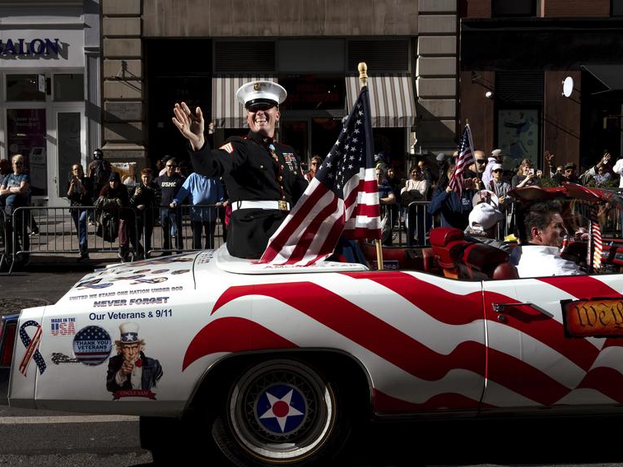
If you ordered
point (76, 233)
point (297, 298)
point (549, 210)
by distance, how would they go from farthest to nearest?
1. point (76, 233)
2. point (549, 210)
3. point (297, 298)

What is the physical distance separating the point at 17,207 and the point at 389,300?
10956mm

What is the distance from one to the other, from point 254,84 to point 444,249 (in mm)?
1654

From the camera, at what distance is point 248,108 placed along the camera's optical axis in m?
5.83

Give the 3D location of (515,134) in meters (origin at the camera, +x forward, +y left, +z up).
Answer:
(21.07, -4.70, 2.29)

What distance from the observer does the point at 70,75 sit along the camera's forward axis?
68.4 feet

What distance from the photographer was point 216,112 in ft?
66.4

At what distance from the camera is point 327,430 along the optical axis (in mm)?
4480

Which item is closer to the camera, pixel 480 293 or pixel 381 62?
pixel 480 293

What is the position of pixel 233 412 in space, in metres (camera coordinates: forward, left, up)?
(4.45, 0.38, -0.87)

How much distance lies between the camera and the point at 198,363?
14.2 feet

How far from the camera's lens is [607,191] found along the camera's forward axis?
524cm

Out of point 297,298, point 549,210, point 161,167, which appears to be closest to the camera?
point 297,298

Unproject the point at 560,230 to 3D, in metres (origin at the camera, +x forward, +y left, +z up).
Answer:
(5.25, -1.43, 0.02)

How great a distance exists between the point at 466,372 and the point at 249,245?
156 centimetres

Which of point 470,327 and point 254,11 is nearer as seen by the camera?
point 470,327

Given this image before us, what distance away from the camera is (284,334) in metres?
4.33

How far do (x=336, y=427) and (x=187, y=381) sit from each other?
76cm

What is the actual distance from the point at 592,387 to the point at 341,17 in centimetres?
1685

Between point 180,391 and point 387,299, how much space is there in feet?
3.53

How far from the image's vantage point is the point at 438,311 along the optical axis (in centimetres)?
441

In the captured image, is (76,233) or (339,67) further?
(339,67)

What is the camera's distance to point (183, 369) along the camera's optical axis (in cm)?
433
